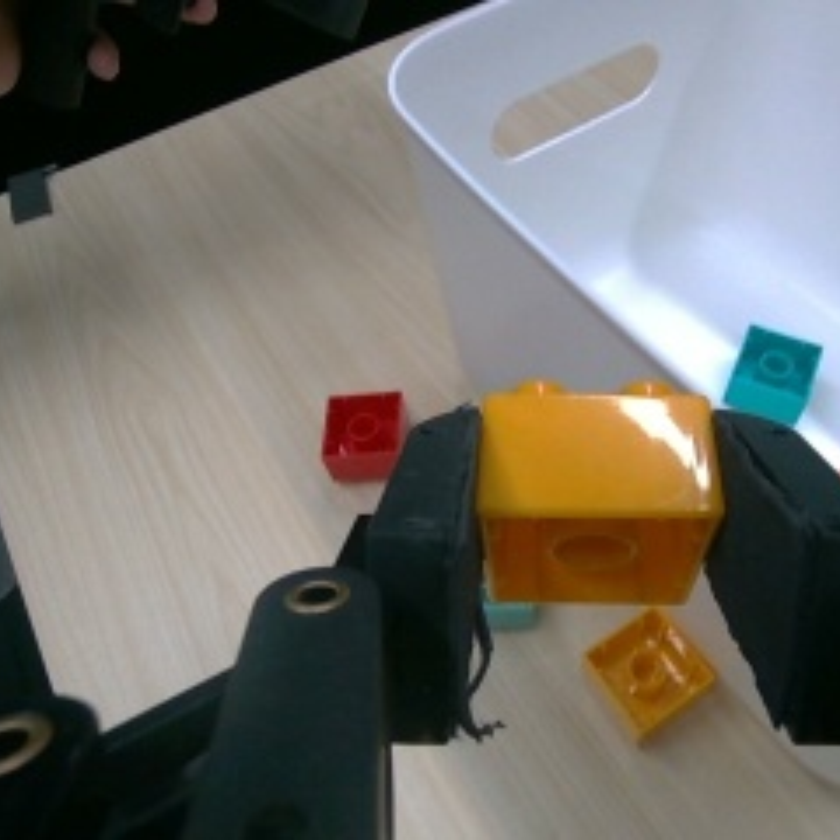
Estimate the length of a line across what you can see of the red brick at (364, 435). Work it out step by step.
Real size ≈ 3.7 cm
Opposite edges: (364, 393), (364, 481)
Size in the image = 481 - 393 = 88 px
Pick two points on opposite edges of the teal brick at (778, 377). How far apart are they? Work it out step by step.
Real size ≈ 3.1 cm
Opposite edges: (737, 364), (810, 388)
Size in the image = sqrt((810 - 737)^2 + (388 - 364)^2) = 77 px
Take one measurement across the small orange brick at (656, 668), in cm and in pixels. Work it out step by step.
Real size ≈ 3.3 cm
Opposite edges: (611, 700), (691, 645)
Size in the image = sqrt((691 - 611)^2 + (700 - 645)^2) = 97 px
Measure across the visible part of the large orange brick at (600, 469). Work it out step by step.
Real size ≈ 2.9 cm
Opposite edges: (600, 393), (600, 603)
Size in the image = 603 - 393 = 210 px
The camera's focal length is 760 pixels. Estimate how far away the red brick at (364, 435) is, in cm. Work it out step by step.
Depth = focal length * real size / size in the image = 760 * 3.7 / 88 = 32.0 cm
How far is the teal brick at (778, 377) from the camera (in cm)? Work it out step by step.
Depth = focal length * real size / size in the image = 760 * 3.1 / 77 = 30.6 cm
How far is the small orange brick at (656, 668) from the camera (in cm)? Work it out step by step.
Depth = focal length * real size / size in the image = 760 * 3.3 / 97 = 25.9 cm
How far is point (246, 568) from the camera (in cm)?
30.1
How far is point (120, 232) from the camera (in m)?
0.422
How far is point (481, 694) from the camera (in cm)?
26.9
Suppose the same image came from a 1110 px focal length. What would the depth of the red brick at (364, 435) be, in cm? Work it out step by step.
Depth = focal length * real size / size in the image = 1110 * 3.7 / 88 = 46.7 cm
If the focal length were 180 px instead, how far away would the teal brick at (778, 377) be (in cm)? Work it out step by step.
Depth = focal length * real size / size in the image = 180 * 3.1 / 77 = 7.2 cm
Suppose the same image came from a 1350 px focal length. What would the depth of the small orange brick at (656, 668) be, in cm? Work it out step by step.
Depth = focal length * real size / size in the image = 1350 * 3.3 / 97 = 45.9 cm
